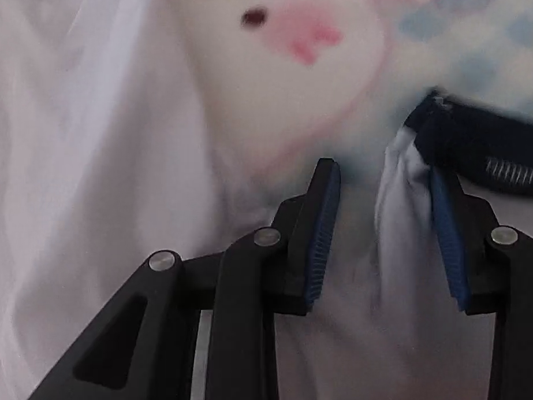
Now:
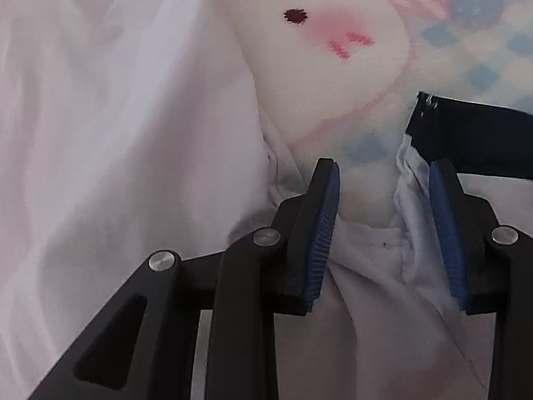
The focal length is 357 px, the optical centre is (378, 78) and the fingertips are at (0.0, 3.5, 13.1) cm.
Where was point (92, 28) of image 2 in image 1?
[53, 54]
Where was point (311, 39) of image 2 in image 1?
[272, 42]
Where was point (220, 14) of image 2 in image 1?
[166, 24]
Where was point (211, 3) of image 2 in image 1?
[155, 14]
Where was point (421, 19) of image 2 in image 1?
[399, 6]
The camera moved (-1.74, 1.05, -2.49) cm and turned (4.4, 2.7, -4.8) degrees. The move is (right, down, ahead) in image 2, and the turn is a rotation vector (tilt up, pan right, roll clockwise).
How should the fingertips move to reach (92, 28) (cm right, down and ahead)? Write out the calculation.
Match in image 1: (53, 54)
Lens distortion: too large to triangulate
Estimated depth: about 13.7 cm
Right of the camera: about -14.6 cm
Down from the camera: about -2.5 cm
Offset = (right, down, depth) - fingertips = (-14.6, -2.5, 13.7) - (0.0, 3.5, 13.1) = (-14.6, -6.0, 0.6) cm
Between the fingers? no
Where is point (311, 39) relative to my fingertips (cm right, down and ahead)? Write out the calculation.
Match in image 1: (272, 42)
Lens distortion: small
Without the rotation = (272, 42) rotated by (-4.4, -2.7, 4.8) degrees = (256, 60)
Shift in x = 256 - 311 = -55 px
Pixels from centre = 256 - 378 = -122 px
Depth = (focal length * move right - pixels from centre * move ahead) / shift = (357 * (-1.74) - (-122) * (-2.49)) / (-55) = (-621.18 - 303.78) / (-55) = -924.96 / (-55) = 16.8 cm
Right of the camera = (x - centre x) * depth / focal length = (311 - 378) * 16.8 / 357 = -3.2 cm
Down from the camera = (y - centre y) * depth / focal length = (39 - 78) * 16.8 / 357 = -1.8 cm
Offset = (right, down, depth) - fingertips = (-3.2, -1.8, 16.8) - (0.0, 3.5, 13.1) = (-3.2, -5.3, 3.7) cm
Between the fingers? no
